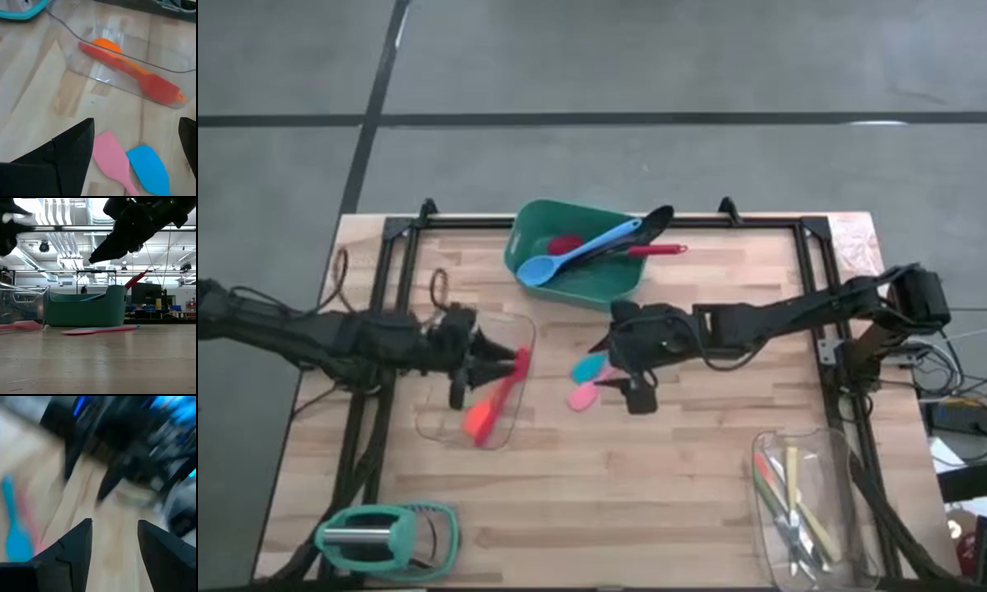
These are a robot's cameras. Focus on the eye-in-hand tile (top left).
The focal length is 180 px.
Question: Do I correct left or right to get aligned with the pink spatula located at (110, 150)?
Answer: Left.

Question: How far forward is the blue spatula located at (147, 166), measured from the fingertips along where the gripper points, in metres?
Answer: 0.089 metres.

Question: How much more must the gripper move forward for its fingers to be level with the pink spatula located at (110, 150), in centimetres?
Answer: 10.4 centimetres.

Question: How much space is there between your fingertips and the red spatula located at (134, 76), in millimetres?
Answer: 163 millimetres.

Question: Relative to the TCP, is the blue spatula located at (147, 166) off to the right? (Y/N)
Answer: Y.

